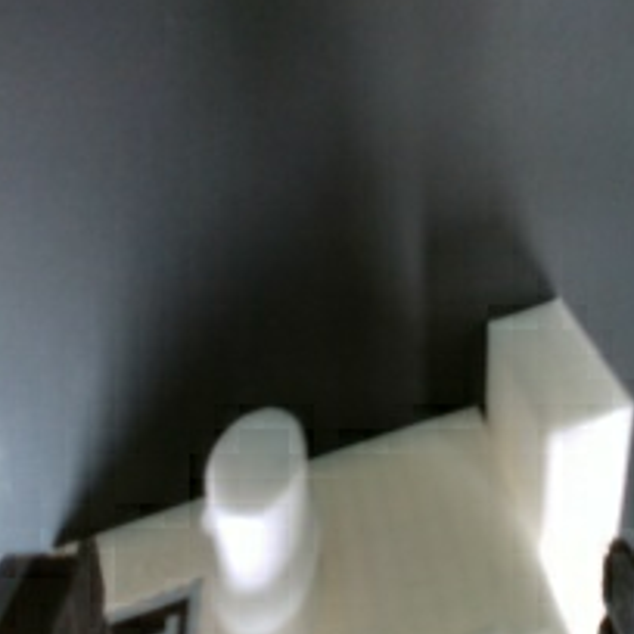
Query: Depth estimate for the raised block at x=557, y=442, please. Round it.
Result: 4 in.
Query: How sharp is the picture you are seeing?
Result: Blurry and low in detail.
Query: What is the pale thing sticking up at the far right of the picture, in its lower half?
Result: It is a raised, box-shaped block with flat sides.
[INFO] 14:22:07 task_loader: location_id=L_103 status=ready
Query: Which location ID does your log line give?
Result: The location ID in the log line is L_103.
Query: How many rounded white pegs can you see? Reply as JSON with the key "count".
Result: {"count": 1}
